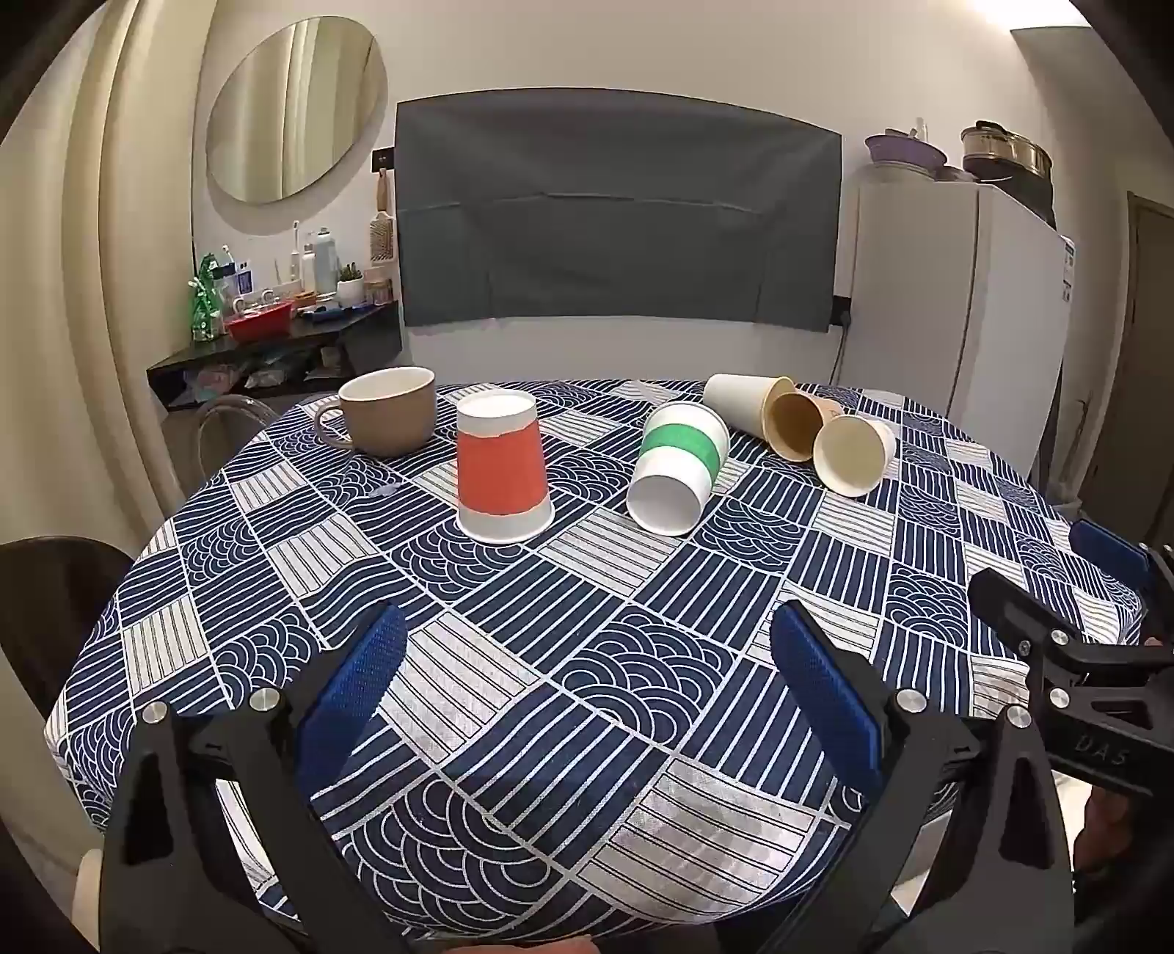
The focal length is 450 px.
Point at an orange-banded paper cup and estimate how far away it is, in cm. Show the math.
Pixel: (503, 470)
Opposite edges: (503, 389), (505, 544)
Apparent size = sqrt((505 - 503)^2 + (544 - 389)^2) = 155 px
True size ≈ 10.6 cm
Depth = focal length * true size / apparent size = 450 * 10.6 / 155 = 30.8 cm
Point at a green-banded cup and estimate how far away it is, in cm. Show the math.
Pixel: (679, 467)
Opposite edges: (637, 458), (716, 478)
Apparent size = sqrt((716 - 637)^2 + (478 - 458)^2) = 81 px
True size ≈ 5.8 cm
Depth = focal length * true size / apparent size = 450 * 5.8 / 81 = 32.2 cm
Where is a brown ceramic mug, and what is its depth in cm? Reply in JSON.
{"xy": [389, 419], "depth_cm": 38.6}
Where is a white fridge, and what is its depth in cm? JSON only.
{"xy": [954, 309], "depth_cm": 68.9}
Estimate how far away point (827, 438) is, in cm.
37.9
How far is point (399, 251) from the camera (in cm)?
95.7
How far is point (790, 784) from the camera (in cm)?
15.4
